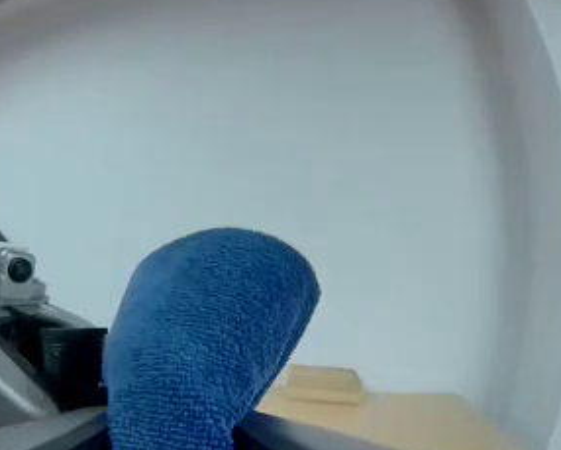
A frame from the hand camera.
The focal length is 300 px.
What's the camera depth reading for the blue cloth at (197, 415), in cm? Digits only.
7.5

Please tell me the depth of the spot at (108, 266) as seen from the camera. (in cm) Digits only.
96.4

Estimate the camera's range to the spot at (38, 4). (in cm) Digits only.
107.4

Find the distance between the spot at (295, 407) and the camera. (in cm) Digits only.
83.1

